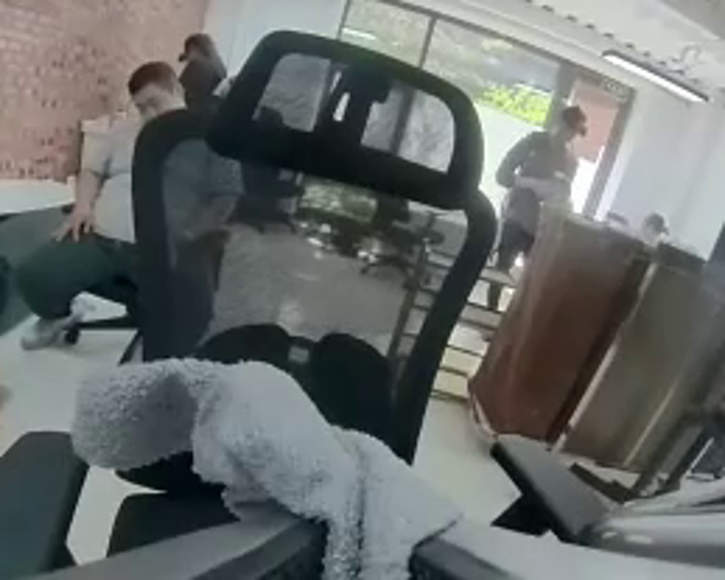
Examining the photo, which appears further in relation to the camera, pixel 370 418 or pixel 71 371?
pixel 71 371

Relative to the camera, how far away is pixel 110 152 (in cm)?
139.4

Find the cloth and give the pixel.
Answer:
(300,469)

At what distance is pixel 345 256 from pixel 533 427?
1415mm

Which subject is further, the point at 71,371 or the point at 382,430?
the point at 71,371

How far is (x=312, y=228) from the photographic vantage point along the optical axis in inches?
19.18

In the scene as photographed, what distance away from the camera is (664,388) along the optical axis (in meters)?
1.38

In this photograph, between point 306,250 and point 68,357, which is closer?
point 306,250

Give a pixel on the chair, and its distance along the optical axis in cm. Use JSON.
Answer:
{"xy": [314, 231], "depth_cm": 49.0}

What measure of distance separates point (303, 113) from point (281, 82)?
0.135ft

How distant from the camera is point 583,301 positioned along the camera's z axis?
1.37m

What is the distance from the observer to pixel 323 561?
94 millimetres

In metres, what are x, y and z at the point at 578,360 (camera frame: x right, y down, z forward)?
(0.792, 0.260, 1.451)

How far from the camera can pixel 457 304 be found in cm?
57.5

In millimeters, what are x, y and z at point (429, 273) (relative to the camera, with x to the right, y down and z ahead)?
(88, -22, 550)

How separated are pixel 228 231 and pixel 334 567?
1.376ft

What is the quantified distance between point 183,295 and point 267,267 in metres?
0.10

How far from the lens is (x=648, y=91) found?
346.6 cm

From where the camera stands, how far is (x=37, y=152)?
6.706 feet
